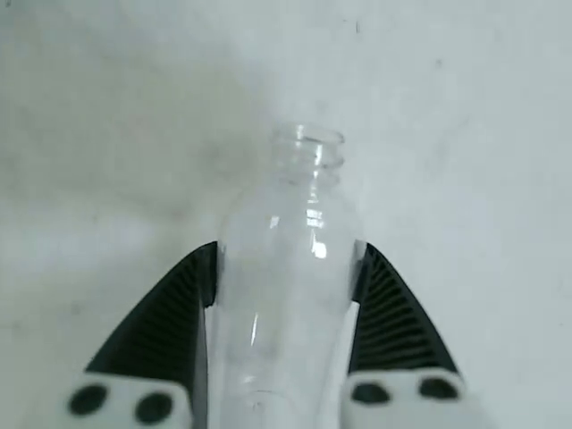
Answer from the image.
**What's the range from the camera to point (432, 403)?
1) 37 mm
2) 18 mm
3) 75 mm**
3

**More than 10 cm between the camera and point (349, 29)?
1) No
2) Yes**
2

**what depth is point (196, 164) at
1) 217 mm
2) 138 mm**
2

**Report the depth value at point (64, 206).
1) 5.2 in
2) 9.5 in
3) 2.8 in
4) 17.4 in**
1

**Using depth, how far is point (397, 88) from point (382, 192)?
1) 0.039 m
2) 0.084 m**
1

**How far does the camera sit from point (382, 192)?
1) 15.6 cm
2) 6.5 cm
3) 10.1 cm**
1

